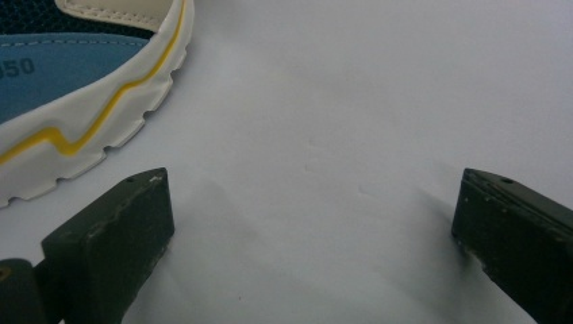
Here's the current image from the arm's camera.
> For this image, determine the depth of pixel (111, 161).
10.7 cm.
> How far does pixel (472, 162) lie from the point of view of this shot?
10.9 cm.
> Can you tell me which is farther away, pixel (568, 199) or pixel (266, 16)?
Pixel (266, 16).
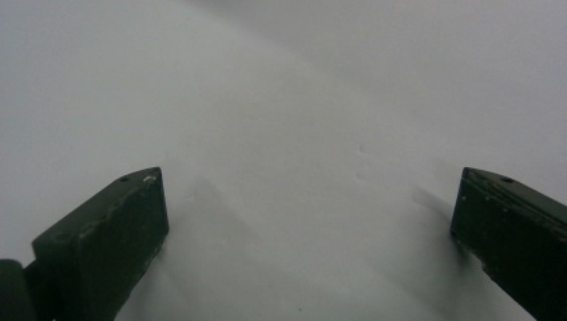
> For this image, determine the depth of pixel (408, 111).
11.7 cm.
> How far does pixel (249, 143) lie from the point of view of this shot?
11.0 cm.
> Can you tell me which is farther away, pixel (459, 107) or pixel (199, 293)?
Pixel (459, 107).
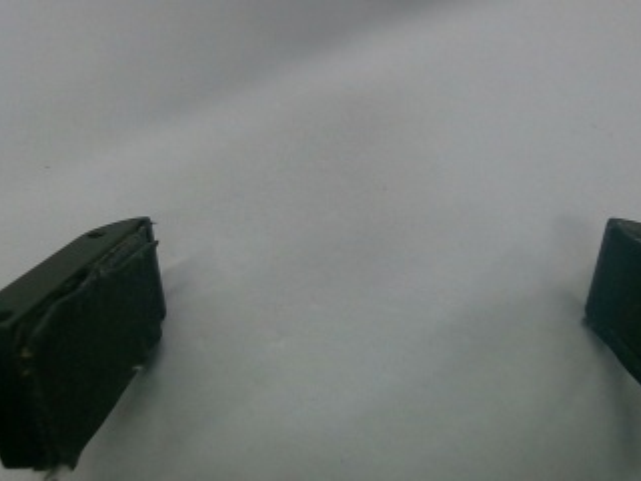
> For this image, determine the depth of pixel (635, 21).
12.7 cm.
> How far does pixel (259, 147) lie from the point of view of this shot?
11.7 cm.
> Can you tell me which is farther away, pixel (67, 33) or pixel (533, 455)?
Pixel (67, 33).
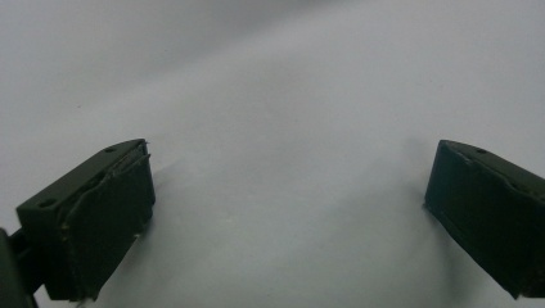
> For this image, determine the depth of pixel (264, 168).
10.3 cm.
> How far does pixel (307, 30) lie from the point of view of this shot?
12.9 cm.
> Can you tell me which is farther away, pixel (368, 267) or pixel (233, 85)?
Pixel (233, 85).
